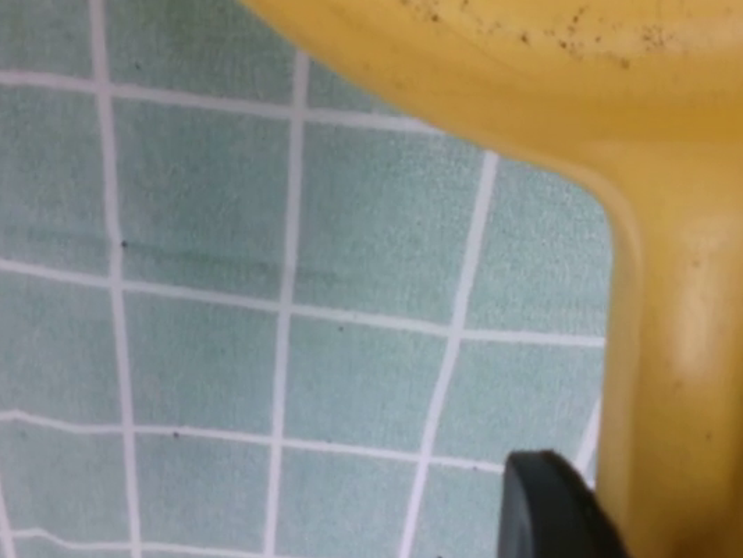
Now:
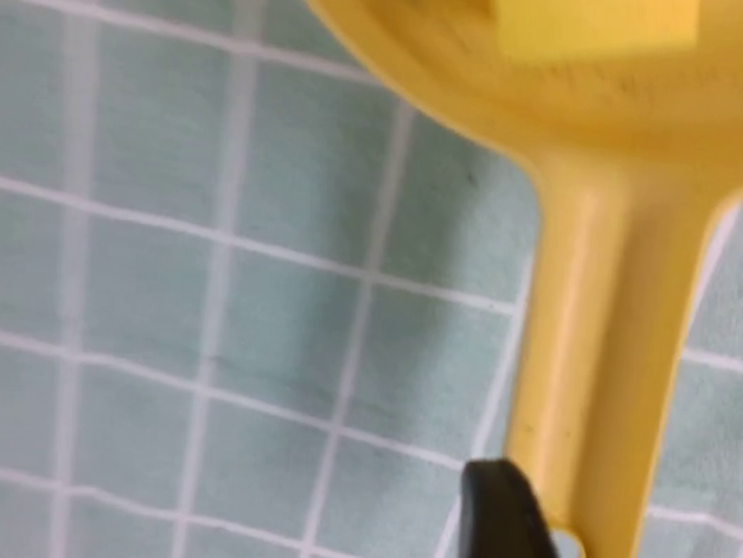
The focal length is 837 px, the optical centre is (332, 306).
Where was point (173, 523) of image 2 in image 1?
[119, 437]
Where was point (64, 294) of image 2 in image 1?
out of view
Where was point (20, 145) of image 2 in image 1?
out of view
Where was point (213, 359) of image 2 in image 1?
[121, 245]
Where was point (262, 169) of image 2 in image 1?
out of view
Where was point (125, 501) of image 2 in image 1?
[58, 420]
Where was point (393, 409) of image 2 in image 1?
[350, 275]
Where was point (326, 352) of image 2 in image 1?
[257, 218]
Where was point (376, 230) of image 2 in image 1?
[292, 48]
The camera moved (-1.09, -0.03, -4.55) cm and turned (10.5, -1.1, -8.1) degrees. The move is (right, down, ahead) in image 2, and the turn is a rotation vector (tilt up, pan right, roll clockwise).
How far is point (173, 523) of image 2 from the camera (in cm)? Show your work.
Same point in image 1: (119, 437)
Lens distortion: small
Without the rotation = (119, 437) rotated by (-10.5, 1.1, 8.1) degrees = (99, 567)
Disparity in x = 99 - 173 = -74 px
Pixels from centre = 99 - 332 = -233 px
Depth = (focal length × move right - pixels from centre × move ahead) / disparity = (837 × (-1.09) - (-233) × (-4.55)) / (-74) = (-912.33 - 1060.15) / (-74) = -1972.48 / (-74) = 26.7 cm
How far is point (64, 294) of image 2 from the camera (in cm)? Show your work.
Same point in image 1: out of view, so can't triangulate
Depth by eye ≈ 23.6 cm
